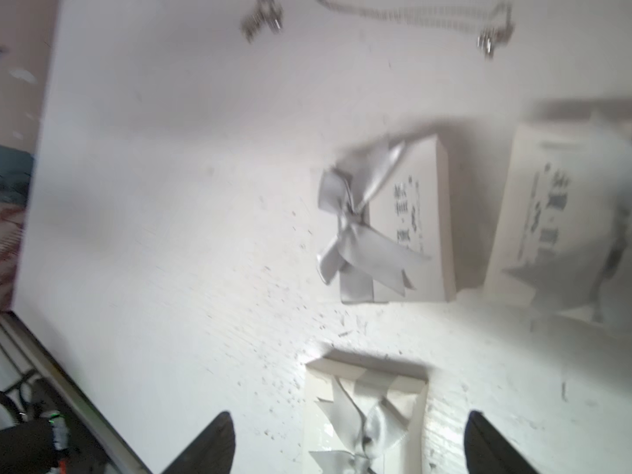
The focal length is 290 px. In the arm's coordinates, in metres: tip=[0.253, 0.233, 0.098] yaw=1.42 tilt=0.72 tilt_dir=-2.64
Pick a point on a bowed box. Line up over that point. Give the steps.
Bowed box: at (367, 385)
Spot straight below the gripper: (421, 364)
Gap right in the picture: about -0.027 m
Gap up in the picture: about -0.011 m
Picture right, in the arm's axes = (cos(yaw), sin(yaw)) = (cos(1.42), sin(1.42)) = (0.150, 0.989)
Picture up, in the arm's axes = (-sin(yaw), cos(yaw)) = (-0.989, 0.150)
Move = gap right * picture right + gap up * picture up = -0.027 * (0.150, 0.989) + (-0.011) * (-0.989, 0.150) = (0.007, -0.028) m
New position = tip + move = (0.253, 0.233) + (0.007, -0.028) = (0.260, 0.205) m
Length of the move = sqrt(0.007^2 + (-0.028)^2) = 0.029 m
Lined up before moving (within 0.02 m)? 0.029 >= 0.02, so no
